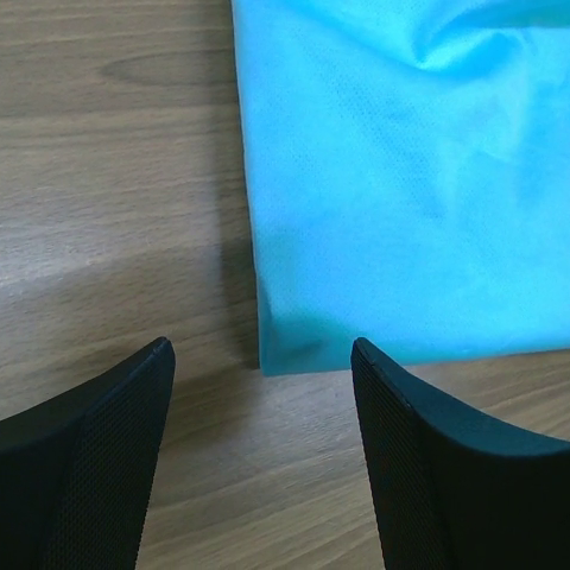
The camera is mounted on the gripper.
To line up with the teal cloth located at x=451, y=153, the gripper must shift right.
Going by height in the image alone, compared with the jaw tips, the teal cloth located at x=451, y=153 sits higher.
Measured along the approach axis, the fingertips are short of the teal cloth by 82 millimeters.
